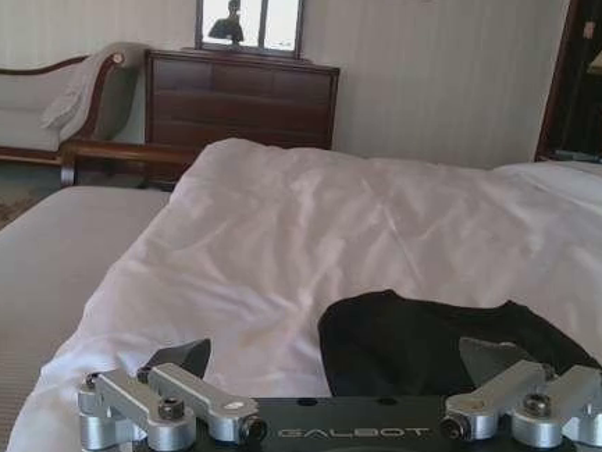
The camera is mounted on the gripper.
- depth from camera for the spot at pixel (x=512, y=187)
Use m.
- About 1.609 meters
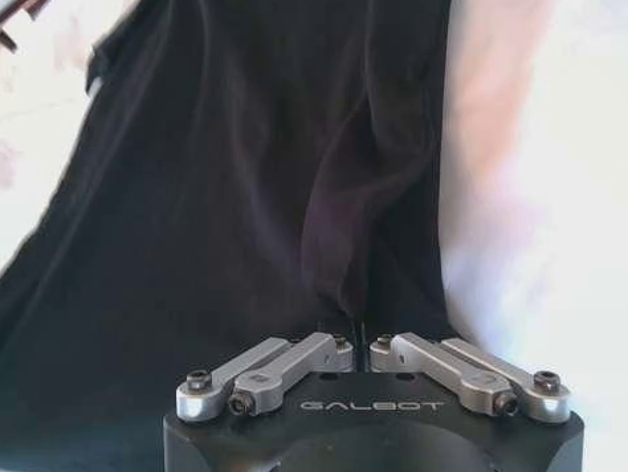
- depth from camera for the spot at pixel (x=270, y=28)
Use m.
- About 0.383 meters
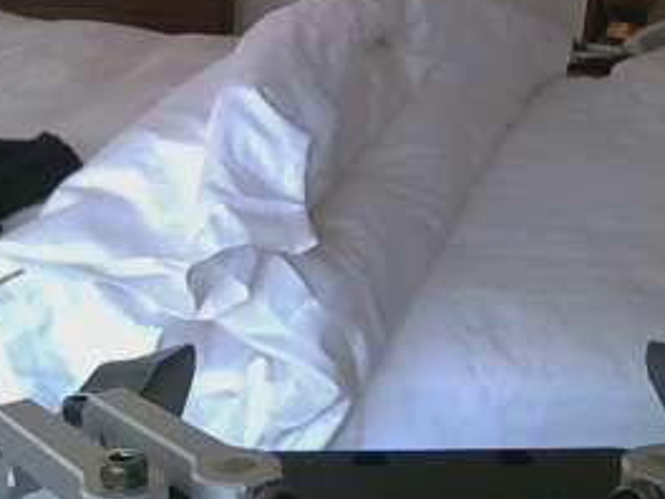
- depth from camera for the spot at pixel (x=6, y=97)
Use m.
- About 1.563 meters
